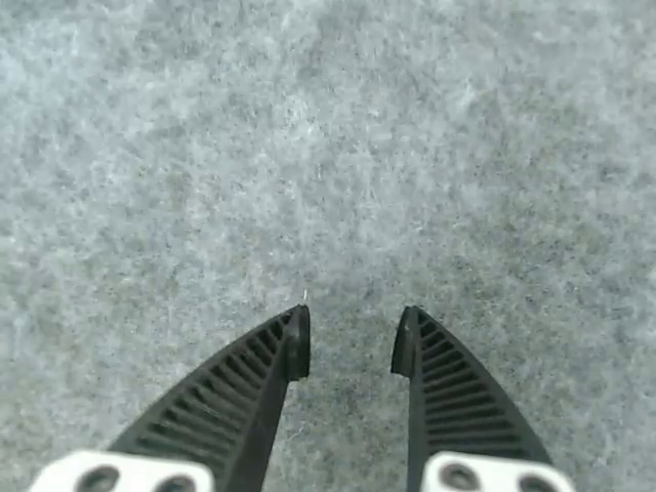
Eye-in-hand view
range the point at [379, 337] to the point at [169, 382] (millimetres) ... 61
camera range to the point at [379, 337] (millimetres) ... 138
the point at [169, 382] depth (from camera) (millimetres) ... 130
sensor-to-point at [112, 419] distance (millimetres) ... 128
